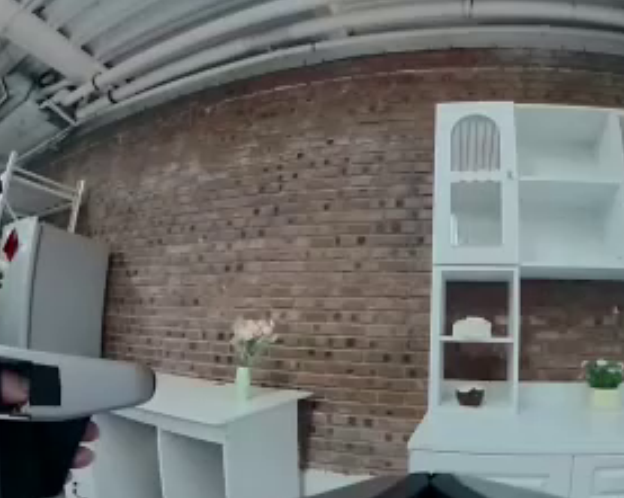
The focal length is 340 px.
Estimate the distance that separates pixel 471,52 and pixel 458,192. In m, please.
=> 0.998 metres
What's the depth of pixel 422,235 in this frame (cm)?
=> 143.8 centimetres
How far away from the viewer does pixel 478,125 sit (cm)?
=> 114.4 centimetres
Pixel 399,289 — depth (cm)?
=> 142.4 centimetres
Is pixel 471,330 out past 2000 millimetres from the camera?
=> No
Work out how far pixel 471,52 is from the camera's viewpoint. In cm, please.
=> 157.7 centimetres
